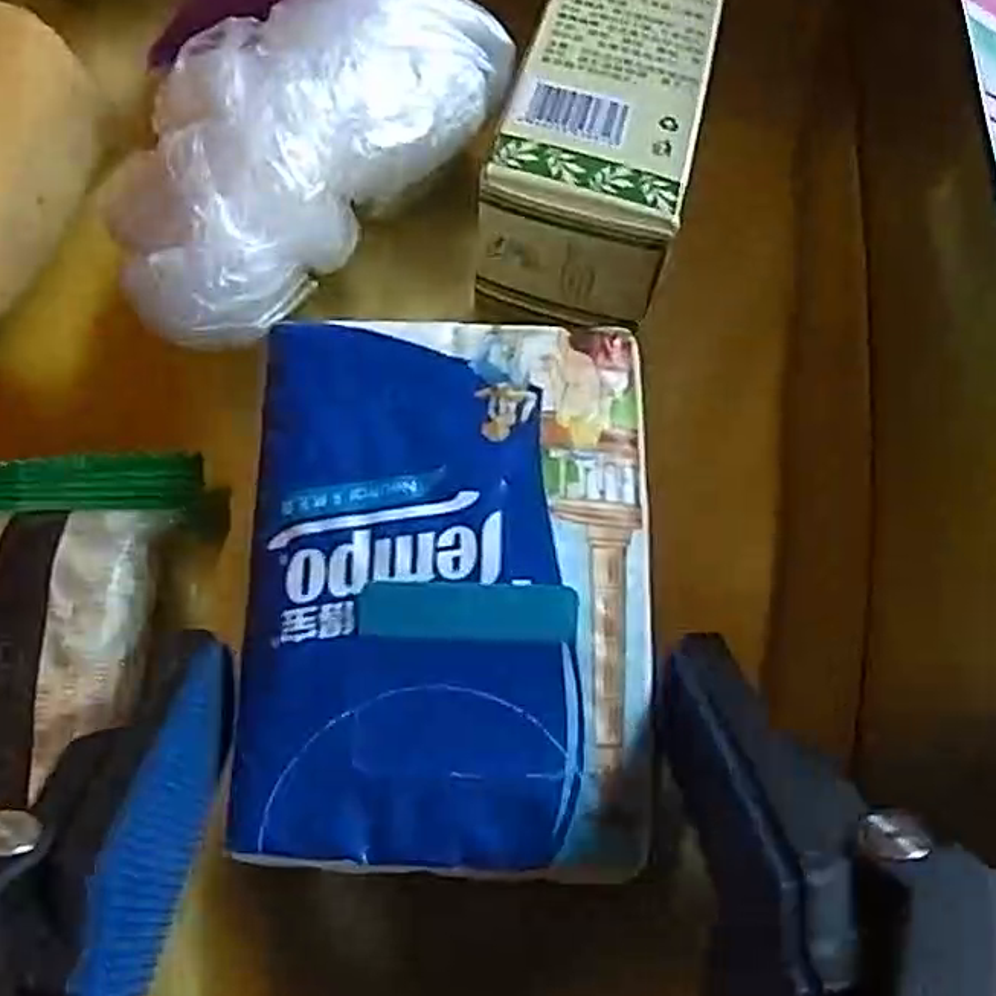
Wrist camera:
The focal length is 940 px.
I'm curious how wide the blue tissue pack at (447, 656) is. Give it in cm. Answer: About 4.9 cm
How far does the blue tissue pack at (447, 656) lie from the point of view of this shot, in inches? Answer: About 4.2 in
